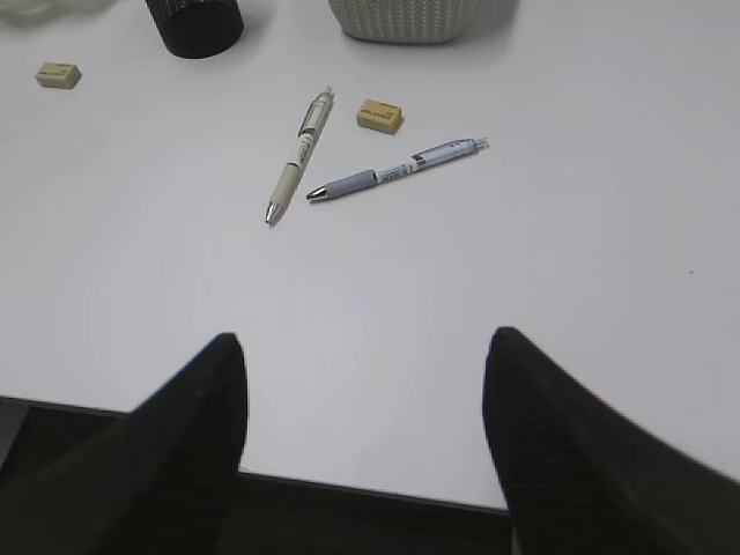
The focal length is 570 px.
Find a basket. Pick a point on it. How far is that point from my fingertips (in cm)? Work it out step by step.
Where the fingertips would meet: at (366, 374), depth ≈ 12.1 cm
Basket: at (407, 22), depth ≈ 48.2 cm
Forward = object depth - fingertip depth = 48.2 - 12.1 = 36.1 cm
Right of the fingertips ≈ 3.1 cm
Down from the fingertips ≈ -22.3 cm
Straight-line distance = √(forward² + right² + down²) = √(36.1² + 3.1² + (-22.3)²) = 42.5 cm
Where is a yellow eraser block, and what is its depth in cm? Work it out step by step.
Position in the image: (378, 116)
Edges: (358, 111), (402, 122)
Span in pixels = √((402 - 358)² + (122 - 111)²) = 45 px
Physical span ≈ 3.6 cm
Distance = focal length × physical span / span in pixels = 570 × 3.6 / 45 = 45.6 cm
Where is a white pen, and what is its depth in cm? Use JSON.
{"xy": [319, 109], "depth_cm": 46.5}
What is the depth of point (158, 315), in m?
0.379
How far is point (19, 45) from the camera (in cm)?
56.5
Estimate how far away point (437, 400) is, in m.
0.330
